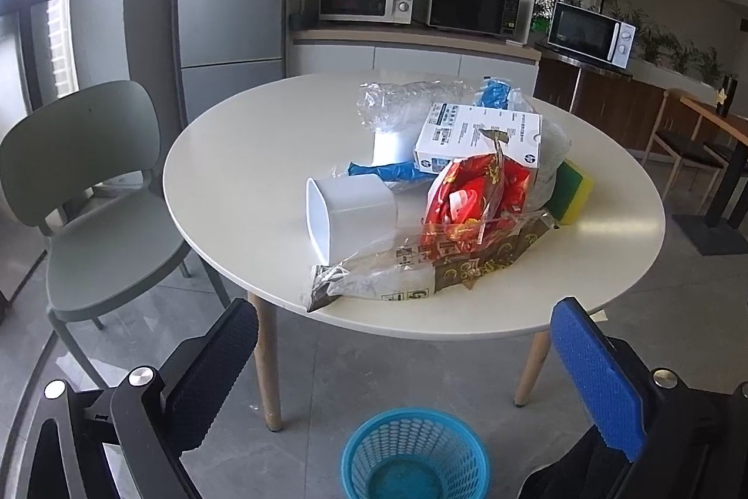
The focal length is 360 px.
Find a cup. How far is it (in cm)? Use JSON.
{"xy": [348, 215], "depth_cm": 24.7}
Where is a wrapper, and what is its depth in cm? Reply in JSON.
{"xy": [428, 262], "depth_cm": 24.5}
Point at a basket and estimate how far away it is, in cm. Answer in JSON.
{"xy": [414, 471], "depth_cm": 64.3}
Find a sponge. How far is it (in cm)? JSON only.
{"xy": [572, 191], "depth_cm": 32.7}
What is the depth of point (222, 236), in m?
0.272
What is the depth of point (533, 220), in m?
0.282
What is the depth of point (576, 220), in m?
0.339
